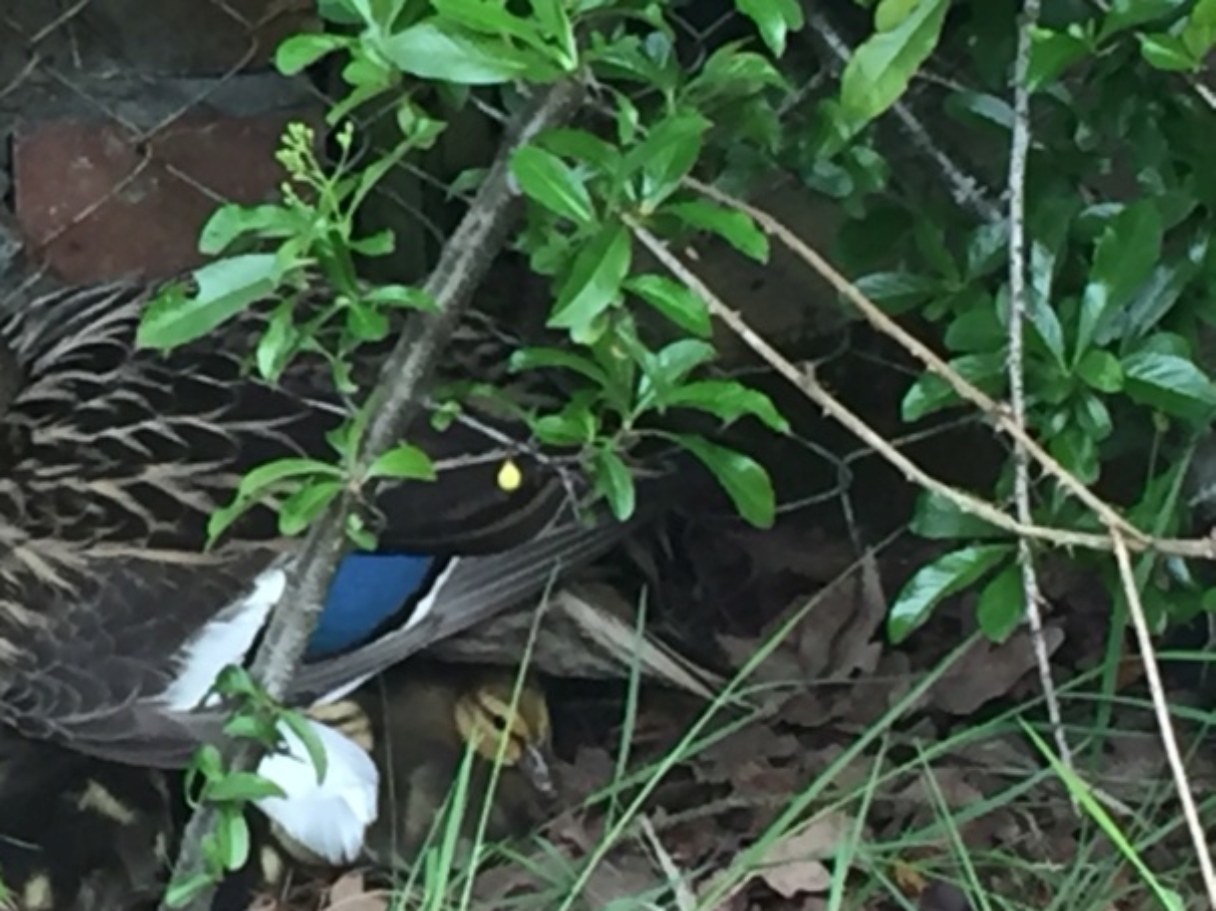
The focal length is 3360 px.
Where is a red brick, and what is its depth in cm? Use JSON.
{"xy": [135, 191], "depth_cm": 132.9}
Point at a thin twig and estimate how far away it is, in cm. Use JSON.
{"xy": [332, 544], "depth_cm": 106.0}
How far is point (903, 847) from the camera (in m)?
1.21
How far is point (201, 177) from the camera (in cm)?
133.0
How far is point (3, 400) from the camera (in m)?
1.27
